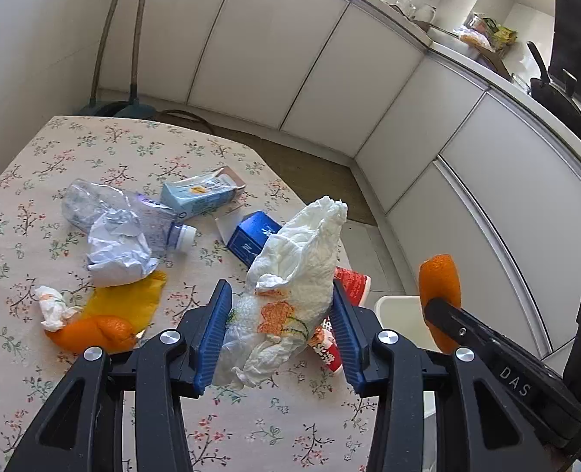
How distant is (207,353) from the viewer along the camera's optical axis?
7.5cm

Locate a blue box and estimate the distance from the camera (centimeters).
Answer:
(252,233), 33.5 centimeters

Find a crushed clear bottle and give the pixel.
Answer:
(125, 207)

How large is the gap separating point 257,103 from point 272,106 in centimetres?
6.1

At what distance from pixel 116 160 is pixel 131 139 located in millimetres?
62

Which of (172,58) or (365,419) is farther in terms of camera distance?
(172,58)

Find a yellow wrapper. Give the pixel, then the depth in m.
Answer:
[129, 300], 0.236 m

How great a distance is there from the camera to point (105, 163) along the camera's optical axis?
323mm

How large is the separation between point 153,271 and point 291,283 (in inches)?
9.02

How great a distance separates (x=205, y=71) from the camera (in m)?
0.795

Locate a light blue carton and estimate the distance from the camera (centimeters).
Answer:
(198, 194), 33.3 centimeters

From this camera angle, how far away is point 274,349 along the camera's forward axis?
0.099 m

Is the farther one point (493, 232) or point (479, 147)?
point (479, 147)

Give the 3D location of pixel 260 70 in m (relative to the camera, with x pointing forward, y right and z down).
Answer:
(0.836, -0.106, -0.603)

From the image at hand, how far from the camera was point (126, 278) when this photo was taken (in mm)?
217

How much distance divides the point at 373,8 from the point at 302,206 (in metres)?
0.835

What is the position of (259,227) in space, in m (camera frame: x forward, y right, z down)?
(0.348, -0.041, -0.011)

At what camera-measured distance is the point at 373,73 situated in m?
0.894

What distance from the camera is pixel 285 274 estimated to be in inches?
4.33

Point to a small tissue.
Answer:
(53,307)

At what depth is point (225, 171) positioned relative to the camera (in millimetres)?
393

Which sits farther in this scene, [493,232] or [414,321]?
[493,232]

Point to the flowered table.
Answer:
[0, 207]
